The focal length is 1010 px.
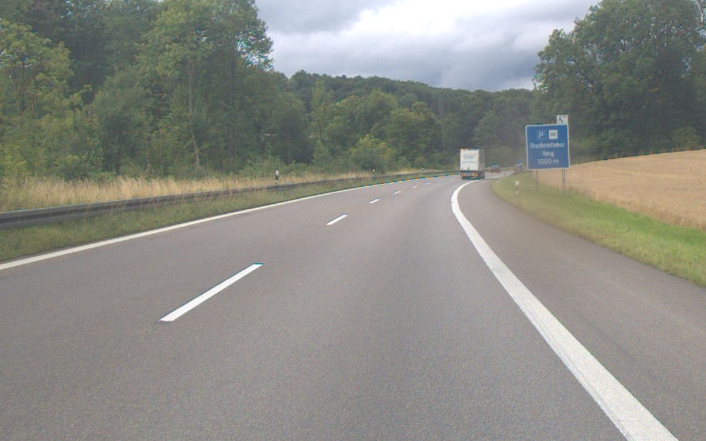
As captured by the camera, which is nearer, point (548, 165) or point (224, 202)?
point (224, 202)

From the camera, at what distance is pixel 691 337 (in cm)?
950

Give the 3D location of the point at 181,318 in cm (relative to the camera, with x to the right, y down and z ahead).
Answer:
(-178, 97, 1074)

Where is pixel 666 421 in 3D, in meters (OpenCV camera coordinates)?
(1.96, 1.20, 6.31)

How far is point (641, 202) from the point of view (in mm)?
47621

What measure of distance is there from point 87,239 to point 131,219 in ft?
13.9

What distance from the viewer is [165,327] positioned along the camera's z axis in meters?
10.1

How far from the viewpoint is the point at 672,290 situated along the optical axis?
1318 cm

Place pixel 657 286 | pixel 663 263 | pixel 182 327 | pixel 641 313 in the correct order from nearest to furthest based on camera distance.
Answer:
pixel 182 327 < pixel 641 313 < pixel 657 286 < pixel 663 263

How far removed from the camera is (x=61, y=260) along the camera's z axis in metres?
17.5

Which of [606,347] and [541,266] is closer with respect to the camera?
[606,347]

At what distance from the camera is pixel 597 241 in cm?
2210

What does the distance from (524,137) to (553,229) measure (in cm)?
4509

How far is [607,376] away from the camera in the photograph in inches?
302

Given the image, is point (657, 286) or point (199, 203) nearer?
point (657, 286)

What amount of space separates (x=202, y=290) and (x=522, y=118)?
2346 inches

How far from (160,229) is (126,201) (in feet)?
7.83

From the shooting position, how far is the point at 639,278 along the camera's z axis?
1450 cm

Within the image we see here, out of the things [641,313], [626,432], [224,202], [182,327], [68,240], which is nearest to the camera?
[626,432]

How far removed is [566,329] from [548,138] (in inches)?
2441

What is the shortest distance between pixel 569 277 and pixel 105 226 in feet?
40.2

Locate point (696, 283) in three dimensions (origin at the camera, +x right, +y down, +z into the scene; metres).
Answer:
(4.82, 0.84, 13.97)

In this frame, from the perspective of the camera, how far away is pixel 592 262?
17.2 m
